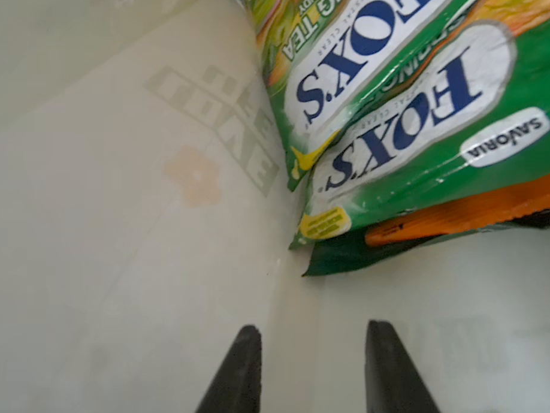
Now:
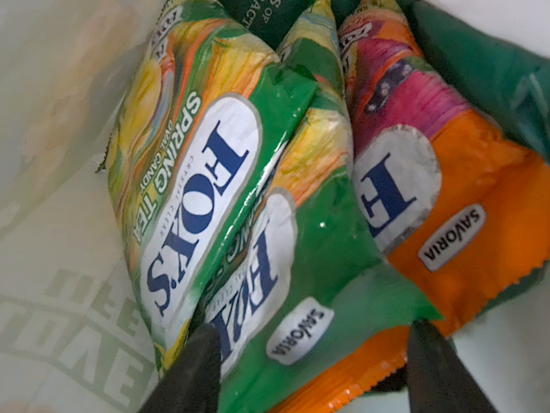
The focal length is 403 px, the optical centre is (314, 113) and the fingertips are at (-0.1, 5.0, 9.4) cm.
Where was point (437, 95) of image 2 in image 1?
out of view
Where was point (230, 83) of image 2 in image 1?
out of view
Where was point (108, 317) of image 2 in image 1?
[248, 116]
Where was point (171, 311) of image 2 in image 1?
[322, 120]
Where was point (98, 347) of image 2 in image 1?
[242, 135]
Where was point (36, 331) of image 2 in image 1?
[199, 103]
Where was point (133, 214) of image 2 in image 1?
[285, 33]
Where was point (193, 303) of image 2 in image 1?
[347, 116]
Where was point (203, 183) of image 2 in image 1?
[383, 10]
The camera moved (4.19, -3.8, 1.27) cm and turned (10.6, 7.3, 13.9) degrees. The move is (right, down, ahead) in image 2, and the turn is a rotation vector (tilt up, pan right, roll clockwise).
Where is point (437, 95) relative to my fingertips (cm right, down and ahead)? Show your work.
In image 1: out of view, so can't triangulate
Depth by eye ≈ 13.6 cm
Right of the camera = (x − centre x) × depth ÷ focal length = (437 − 314) × 13.6 ÷ 403 = 4.2 cm
Down from the camera = (y − centre y) × depth ÷ focal length = (95 − 113) × 13.6 ÷ 403 = -0.6 cm
Offset = (right, down, depth) − fingertips = (4.2, -0.6, 13.6) − (-0.1, 5.0, 9.4) = (4.3, -5.6, 4.2) cm
Between the fingers? no
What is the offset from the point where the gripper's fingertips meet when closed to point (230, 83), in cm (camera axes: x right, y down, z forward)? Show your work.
In image 1: out of view, so can't triangulate
Depth by eye ≈ 15.4 cm
Right of the camera = (x − centre x) × depth ÷ focal length = (230 − 314) × 15.4 ÷ 403 = -3.2 cm
Down from the camera = (y − centre y) × depth ÷ focal length = (83 − 113) × 15.4 ÷ 403 = -1.1 cm
Offset = (right, down, depth) − fingertips = (-3.2, -1.1, 15.4) − (-0.1, 5.0, 9.4) = (-3.1, -6.1, 6.0) cm
Between the fingers? no
